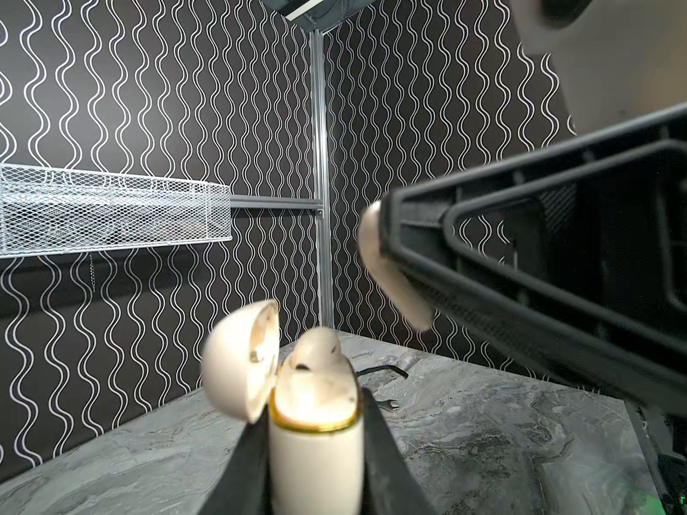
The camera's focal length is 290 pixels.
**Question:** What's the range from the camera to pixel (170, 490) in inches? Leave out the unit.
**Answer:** 15.3

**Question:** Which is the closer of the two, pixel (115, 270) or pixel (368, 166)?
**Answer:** pixel (115, 270)

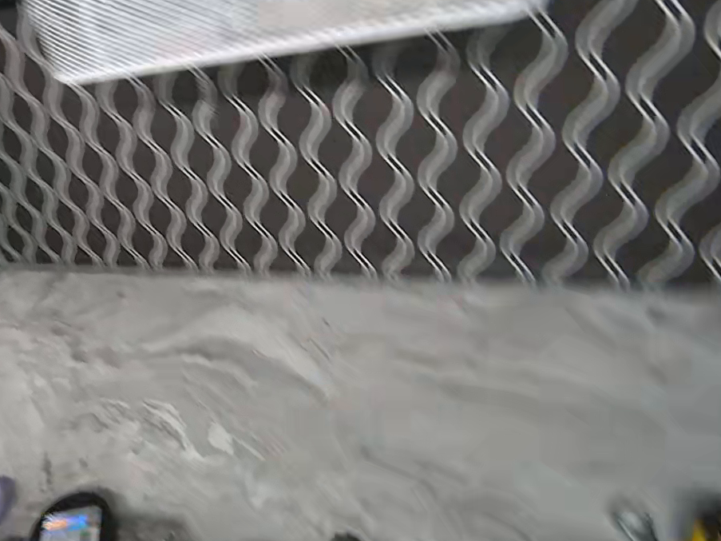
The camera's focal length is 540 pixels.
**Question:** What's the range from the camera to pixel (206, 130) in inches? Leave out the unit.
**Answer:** 24.8

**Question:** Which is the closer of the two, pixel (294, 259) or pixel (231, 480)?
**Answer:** pixel (231, 480)

